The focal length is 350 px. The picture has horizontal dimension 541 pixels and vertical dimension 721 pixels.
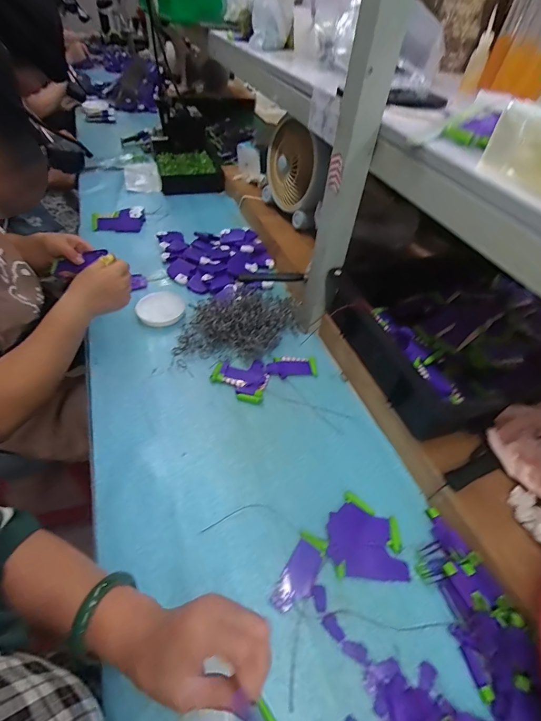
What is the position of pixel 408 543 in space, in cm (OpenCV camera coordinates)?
(17.3, 23.1, 44.7)

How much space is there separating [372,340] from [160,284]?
48.9 cm

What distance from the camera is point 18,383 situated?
1.718 ft

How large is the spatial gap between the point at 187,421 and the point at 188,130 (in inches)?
43.25

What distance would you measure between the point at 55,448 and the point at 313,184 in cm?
76.1

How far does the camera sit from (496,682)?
0.356m

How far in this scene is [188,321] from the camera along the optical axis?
0.679 meters

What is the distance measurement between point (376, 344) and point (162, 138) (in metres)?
1.107

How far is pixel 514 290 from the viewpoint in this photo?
66.1 centimetres

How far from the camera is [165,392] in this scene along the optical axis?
58.5 centimetres

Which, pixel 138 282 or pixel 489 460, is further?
pixel 138 282

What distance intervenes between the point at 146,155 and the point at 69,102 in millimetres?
817

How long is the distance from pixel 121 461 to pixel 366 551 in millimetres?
346

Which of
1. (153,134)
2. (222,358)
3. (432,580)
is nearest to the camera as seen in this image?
(432,580)

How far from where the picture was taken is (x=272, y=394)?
59.5 cm

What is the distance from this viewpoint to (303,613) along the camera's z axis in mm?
394

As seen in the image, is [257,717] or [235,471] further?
[235,471]

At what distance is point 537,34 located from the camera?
0.546 m

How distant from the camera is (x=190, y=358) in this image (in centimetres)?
63.8

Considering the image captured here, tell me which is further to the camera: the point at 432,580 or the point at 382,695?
the point at 432,580

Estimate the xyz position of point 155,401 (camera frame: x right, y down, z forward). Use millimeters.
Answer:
(-185, 67, 572)

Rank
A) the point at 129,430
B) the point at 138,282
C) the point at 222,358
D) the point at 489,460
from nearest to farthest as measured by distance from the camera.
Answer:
the point at 489,460, the point at 129,430, the point at 222,358, the point at 138,282

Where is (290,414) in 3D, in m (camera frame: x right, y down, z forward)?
(0.033, 0.088, 0.573)
